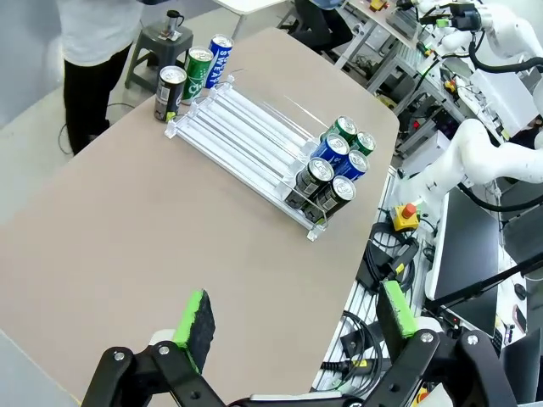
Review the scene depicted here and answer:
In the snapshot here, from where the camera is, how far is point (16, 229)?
385 millimetres

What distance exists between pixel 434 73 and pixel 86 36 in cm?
235.5

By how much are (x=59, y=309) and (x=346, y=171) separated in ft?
1.845

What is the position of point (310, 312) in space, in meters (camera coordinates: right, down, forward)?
(0.075, 0.198, 0.550)

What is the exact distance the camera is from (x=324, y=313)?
561 mm

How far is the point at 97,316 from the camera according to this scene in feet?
1.293

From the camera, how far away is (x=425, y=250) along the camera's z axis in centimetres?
96.7

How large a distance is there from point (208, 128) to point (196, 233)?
24.5cm

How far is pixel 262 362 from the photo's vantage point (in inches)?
18.46

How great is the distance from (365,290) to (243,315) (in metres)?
0.440

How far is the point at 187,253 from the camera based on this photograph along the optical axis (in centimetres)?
50.4

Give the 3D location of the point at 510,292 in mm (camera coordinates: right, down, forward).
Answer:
(1054, 379, 1020)

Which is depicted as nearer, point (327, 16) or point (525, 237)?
point (327, 16)

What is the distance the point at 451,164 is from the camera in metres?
0.839

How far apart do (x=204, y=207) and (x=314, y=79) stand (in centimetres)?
61.3

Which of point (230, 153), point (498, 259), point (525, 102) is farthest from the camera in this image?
point (525, 102)

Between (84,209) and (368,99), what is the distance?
3.132 ft

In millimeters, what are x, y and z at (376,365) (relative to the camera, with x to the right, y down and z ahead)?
(264, 397, 670)

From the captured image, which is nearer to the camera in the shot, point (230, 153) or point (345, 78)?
point (230, 153)

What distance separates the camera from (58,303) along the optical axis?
374 millimetres

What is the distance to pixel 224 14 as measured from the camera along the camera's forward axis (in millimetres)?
2563

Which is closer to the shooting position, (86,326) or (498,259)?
(86,326)

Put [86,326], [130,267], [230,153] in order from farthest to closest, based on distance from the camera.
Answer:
[230,153] → [130,267] → [86,326]
